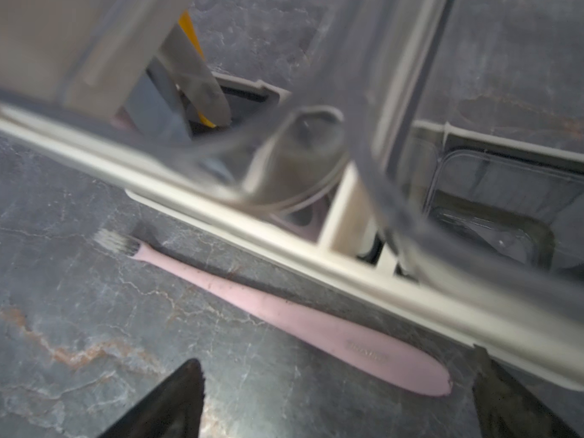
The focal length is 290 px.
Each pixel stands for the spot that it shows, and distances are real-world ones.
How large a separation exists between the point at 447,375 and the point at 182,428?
0.092 metres

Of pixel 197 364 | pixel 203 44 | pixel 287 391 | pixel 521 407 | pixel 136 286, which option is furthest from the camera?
pixel 203 44

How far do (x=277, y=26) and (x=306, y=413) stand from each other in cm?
21.4

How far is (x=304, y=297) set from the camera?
135 millimetres

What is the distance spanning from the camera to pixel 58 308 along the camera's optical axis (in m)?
0.186

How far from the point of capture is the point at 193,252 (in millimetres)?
164

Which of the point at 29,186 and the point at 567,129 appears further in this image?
the point at 29,186

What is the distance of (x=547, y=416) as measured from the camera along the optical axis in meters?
0.061

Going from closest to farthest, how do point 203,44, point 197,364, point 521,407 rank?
1. point 521,407
2. point 197,364
3. point 203,44

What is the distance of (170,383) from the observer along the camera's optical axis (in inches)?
3.37

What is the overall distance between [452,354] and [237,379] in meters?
0.094

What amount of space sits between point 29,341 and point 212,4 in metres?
0.236

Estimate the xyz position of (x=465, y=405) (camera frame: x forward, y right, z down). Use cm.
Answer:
(10.0, 6.6, 6.6)

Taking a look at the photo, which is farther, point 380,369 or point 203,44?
point 203,44

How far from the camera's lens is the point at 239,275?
0.150 metres

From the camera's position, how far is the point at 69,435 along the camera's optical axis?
0.158 m

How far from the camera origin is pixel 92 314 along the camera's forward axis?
176 millimetres

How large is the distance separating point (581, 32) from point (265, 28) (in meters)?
0.185

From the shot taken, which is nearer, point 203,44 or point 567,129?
point 567,129

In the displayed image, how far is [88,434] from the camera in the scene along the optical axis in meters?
0.155

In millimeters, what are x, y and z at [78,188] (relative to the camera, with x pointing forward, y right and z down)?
(213, -137, -19)

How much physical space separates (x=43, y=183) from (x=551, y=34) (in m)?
0.325

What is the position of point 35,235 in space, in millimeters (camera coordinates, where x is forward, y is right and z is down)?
(212, -161, 9)
